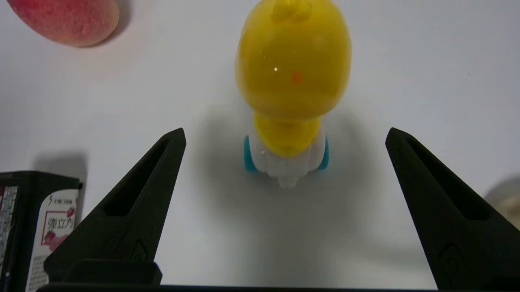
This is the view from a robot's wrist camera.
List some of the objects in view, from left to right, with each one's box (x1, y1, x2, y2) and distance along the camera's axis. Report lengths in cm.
black snack box: [0, 171, 81, 292]; 15.1 cm
red peach: [7, 0, 119, 47]; 19.7 cm

